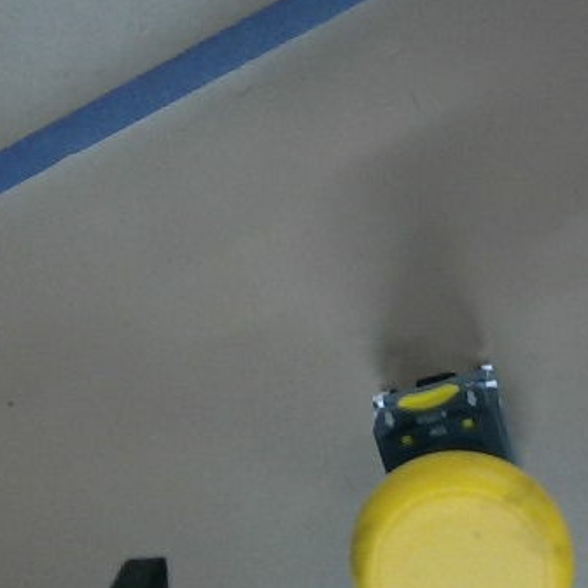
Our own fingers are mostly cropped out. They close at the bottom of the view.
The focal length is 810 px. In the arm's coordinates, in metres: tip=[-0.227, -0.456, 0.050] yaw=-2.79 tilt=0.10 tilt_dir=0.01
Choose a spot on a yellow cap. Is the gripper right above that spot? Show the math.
Yellow cap: at (461, 545)
Going straight down, the gripper lands at: (407, 577)
Offset right in the image ≈ 0.011 m
Offset up in the image ≈ 0.009 m
Image right, in the arm's axes = (cos(yaw), sin(yaw)) = (cos(-2.79), sin(-2.79)) = (-0.939, -0.344)
Image up, in the arm's axes = (-sin(yaw), cos(yaw)) = (0.344, -0.939)
Move = offset right × image right + offset up × image up = 0.011 × (-0.939, -0.344) + 0.009 × (0.344, -0.939) = (-0.007, -0.012) m
Goal = tip + move = (-0.227, -0.456) + (-0.007, -0.012) = (-0.234, -0.468) m
Distance to move = √((-0.007)² + (-0.012)²) = 0.014 m
Lined up (within 0.02 m)? 0.014 < 0.02, so yes
